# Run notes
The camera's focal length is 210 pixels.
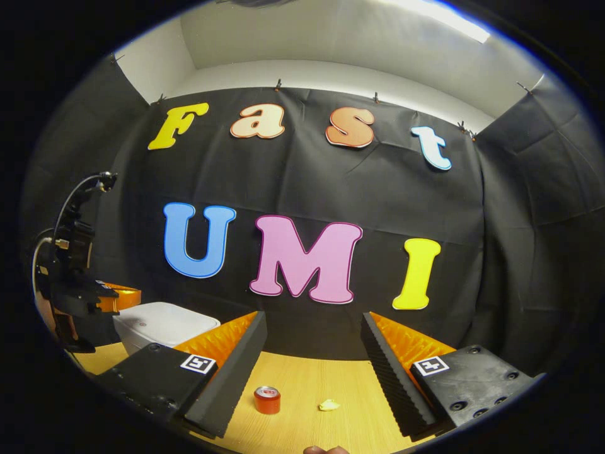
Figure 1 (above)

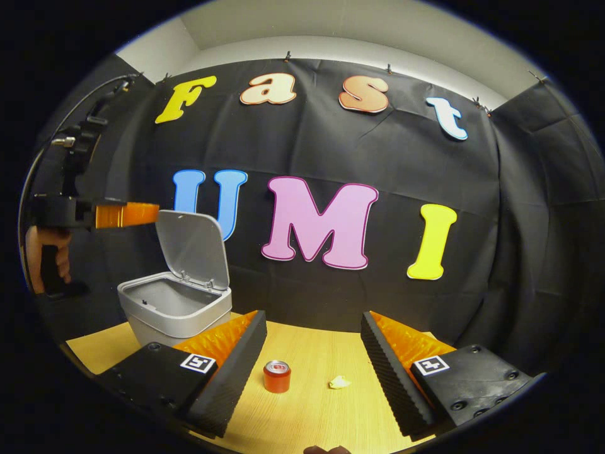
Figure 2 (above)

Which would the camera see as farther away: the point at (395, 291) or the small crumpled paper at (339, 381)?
The point at (395, 291)
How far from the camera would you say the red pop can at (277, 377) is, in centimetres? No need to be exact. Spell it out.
Thirty centimetres
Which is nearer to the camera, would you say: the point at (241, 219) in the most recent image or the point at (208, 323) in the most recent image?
The point at (208, 323) in the most recent image
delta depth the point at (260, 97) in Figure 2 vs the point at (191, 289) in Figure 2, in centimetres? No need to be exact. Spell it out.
Twenty-five centimetres
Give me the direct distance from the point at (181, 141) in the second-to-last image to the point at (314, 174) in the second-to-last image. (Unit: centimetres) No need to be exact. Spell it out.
Seventy centimetres
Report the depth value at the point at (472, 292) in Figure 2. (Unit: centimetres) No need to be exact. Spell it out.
Sixty-one centimetres
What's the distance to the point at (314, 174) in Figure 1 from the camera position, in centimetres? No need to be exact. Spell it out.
Seventy-three centimetres
